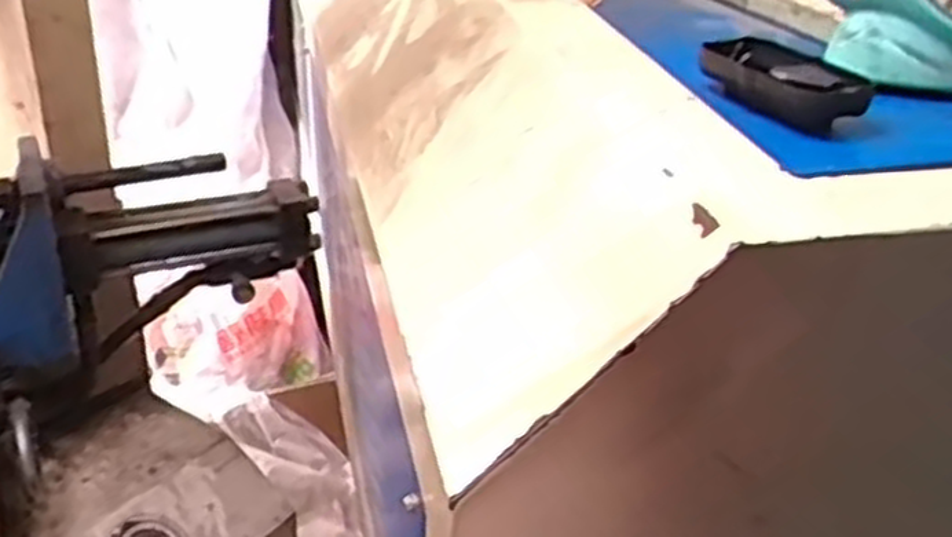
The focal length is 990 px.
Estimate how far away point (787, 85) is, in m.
0.57
